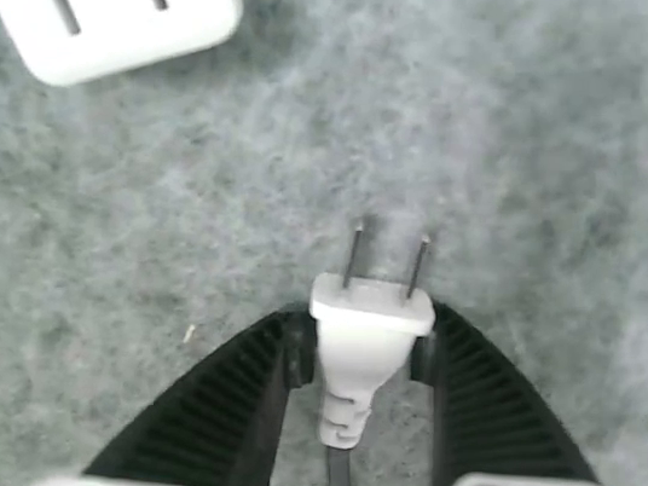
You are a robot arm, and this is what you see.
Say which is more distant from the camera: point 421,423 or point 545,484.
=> point 421,423
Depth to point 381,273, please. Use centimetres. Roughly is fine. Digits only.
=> 12
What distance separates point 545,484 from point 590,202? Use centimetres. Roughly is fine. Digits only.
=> 6
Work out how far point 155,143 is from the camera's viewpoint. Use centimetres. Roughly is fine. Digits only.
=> 10
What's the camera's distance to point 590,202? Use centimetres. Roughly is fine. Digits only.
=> 11
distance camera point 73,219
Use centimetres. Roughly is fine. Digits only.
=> 11
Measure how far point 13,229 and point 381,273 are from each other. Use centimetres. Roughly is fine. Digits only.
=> 7
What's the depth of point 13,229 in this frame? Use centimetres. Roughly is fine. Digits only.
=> 11
